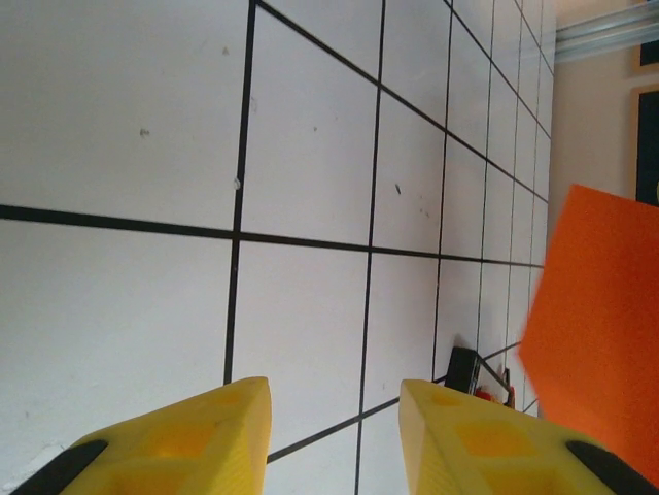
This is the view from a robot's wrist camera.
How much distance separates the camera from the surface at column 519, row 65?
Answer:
The surface at column 519, row 65 is at a depth of 48.8 cm.
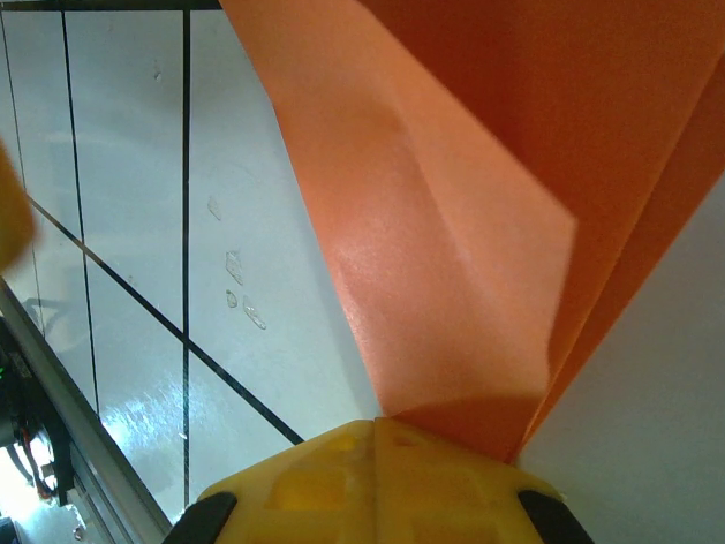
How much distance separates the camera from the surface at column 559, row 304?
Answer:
The surface at column 559, row 304 is at a depth of 6.3 cm.
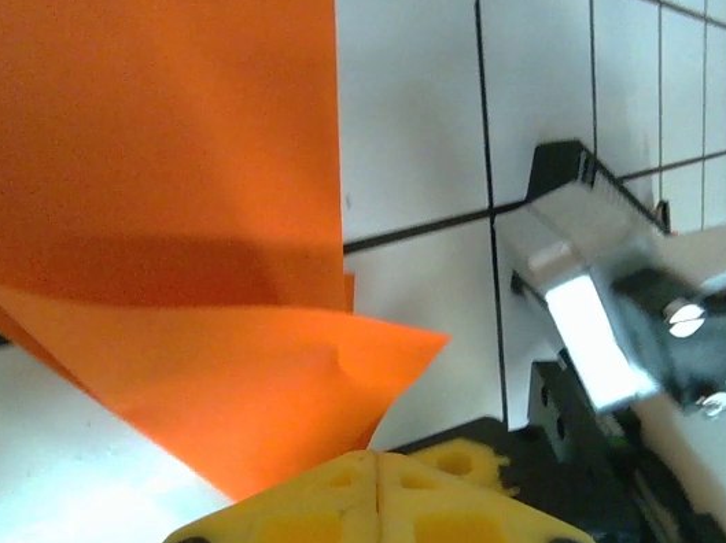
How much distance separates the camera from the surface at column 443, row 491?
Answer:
The surface at column 443, row 491 is at a depth of 7.5 cm.
